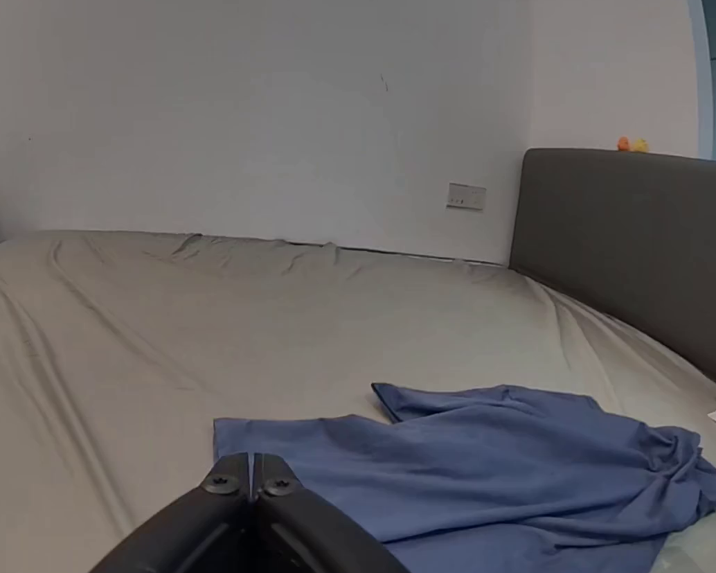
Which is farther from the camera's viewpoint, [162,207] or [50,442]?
[162,207]

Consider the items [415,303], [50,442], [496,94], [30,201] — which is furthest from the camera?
[496,94]

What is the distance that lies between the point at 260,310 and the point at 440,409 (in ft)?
1.403

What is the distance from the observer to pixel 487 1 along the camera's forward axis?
4.486 feet

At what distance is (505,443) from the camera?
482 mm

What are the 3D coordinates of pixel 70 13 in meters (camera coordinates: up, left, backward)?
(1.067, 1.000, -0.965)

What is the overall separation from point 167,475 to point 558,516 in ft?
1.383

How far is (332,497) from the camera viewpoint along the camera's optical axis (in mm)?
353

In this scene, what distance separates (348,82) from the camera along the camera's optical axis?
4.395 feet

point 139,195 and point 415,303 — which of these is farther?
point 139,195

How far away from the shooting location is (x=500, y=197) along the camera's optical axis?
1628mm

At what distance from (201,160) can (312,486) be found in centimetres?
124.4

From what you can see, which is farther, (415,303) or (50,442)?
(415,303)

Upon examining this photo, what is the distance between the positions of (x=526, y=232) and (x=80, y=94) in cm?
181.8

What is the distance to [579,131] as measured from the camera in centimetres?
130.0

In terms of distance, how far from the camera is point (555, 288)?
138.3cm

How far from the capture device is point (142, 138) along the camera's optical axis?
1202mm

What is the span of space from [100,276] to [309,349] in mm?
575

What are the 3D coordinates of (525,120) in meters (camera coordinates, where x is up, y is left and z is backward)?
(0.696, -0.763, -1.557)

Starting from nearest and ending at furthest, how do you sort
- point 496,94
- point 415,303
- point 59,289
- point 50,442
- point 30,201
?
1. point 50,442
2. point 59,289
3. point 415,303
4. point 30,201
5. point 496,94

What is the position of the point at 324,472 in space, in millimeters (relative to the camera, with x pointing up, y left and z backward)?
(-194, 27, -384)

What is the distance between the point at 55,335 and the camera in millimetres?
513

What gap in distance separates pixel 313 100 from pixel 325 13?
34.9 centimetres
